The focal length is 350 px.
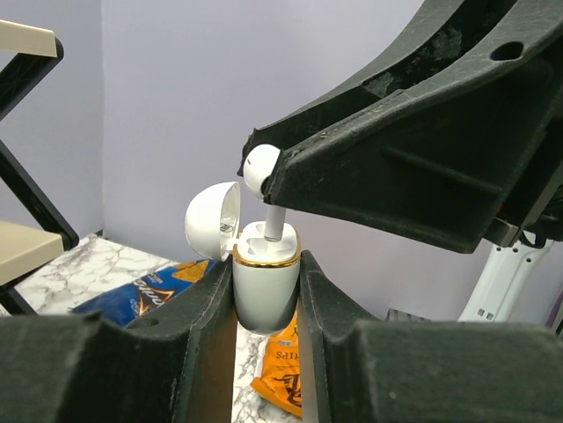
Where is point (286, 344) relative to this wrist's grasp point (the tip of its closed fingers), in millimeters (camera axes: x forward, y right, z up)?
(430, 11, -197)

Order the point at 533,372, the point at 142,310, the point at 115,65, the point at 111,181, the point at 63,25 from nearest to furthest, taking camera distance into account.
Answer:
the point at 533,372 < the point at 142,310 < the point at 63,25 < the point at 115,65 < the point at 111,181

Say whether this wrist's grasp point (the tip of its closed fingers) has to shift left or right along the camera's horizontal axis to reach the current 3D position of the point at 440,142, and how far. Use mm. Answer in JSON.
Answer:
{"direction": "right", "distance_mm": 56}

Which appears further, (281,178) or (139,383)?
(281,178)

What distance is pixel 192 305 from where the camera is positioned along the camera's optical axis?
0.288 ft

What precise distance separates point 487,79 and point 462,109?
11 millimetres

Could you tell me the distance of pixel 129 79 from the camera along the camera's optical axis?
0.75 m

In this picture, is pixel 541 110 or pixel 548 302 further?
pixel 548 302

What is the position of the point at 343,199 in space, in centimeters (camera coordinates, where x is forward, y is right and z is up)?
(10.4, 1.8, 0.5)

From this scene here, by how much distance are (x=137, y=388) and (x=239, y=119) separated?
2.342 feet

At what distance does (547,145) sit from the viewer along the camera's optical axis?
119 mm

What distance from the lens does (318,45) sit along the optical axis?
0.64 meters

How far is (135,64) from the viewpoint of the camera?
29.11 inches

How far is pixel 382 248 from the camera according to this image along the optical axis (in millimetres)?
728

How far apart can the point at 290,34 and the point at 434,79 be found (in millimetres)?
618

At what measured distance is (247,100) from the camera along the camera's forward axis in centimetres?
70.3

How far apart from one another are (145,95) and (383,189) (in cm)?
77.5

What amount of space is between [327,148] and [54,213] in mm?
406

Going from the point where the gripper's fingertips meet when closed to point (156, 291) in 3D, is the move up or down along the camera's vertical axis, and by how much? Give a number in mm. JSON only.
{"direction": "down", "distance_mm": 122}

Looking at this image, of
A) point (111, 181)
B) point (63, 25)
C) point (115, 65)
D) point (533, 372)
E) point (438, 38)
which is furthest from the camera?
point (111, 181)

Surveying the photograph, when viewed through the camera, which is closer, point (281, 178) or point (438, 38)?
point (281, 178)

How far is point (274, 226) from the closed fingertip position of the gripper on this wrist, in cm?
3.8

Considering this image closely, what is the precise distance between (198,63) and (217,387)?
732mm

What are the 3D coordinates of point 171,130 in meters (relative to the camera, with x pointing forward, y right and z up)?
(0.767, -0.252, 0.189)

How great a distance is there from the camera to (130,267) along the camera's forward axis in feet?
2.47

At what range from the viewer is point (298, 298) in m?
0.11

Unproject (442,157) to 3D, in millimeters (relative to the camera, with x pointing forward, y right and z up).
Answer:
(112, 52, 19)
